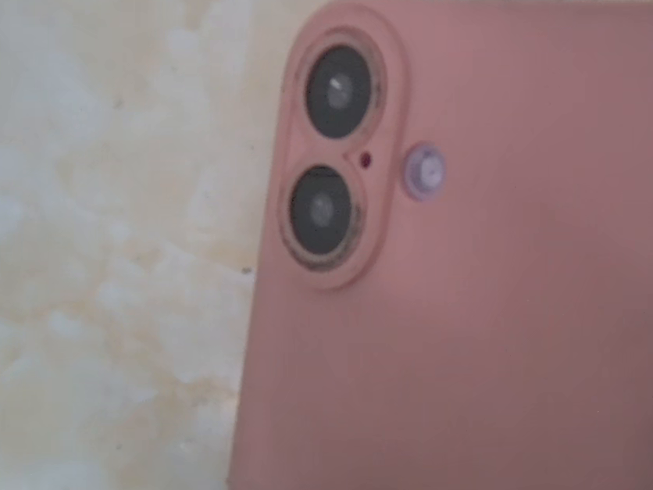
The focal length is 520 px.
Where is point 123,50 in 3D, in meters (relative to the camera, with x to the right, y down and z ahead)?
(-0.034, -0.032, 0.098)

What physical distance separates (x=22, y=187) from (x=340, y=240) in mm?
63

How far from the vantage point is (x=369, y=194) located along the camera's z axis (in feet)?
0.243

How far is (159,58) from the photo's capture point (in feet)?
0.320

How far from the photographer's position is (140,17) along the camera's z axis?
0.319 feet

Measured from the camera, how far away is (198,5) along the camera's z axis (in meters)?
0.095

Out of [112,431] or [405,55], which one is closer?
[405,55]

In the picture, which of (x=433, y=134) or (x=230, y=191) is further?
(x=230, y=191)

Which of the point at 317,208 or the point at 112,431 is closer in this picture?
the point at 317,208

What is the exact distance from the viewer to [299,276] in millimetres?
84

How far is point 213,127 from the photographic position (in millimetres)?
98

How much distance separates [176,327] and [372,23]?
0.209 ft

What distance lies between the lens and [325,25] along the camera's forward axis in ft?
0.260

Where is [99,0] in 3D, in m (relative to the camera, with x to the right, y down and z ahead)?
(-0.038, -0.039, 0.098)

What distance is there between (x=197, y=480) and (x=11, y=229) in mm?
56

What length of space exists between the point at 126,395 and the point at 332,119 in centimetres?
6.6

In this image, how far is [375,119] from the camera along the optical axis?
7.4 centimetres

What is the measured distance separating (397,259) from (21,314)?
76 mm

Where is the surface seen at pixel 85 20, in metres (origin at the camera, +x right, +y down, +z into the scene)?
(-0.040, -0.036, 0.099)

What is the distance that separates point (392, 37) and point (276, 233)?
33 millimetres

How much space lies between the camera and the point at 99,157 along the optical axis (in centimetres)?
10.2
